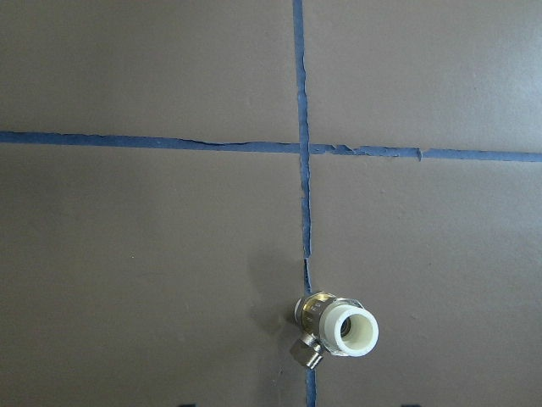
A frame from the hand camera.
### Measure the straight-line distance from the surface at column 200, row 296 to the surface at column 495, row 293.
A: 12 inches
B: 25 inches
A

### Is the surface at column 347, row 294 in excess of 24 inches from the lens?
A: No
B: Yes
A

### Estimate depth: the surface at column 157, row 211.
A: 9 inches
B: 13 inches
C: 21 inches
B

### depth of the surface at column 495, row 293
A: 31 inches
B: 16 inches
B

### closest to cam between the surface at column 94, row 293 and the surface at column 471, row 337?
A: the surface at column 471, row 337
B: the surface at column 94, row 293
B

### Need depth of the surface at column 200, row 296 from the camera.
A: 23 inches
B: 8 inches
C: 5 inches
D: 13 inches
D

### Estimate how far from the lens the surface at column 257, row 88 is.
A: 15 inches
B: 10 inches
A

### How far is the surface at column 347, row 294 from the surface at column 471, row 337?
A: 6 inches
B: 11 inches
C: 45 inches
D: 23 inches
A

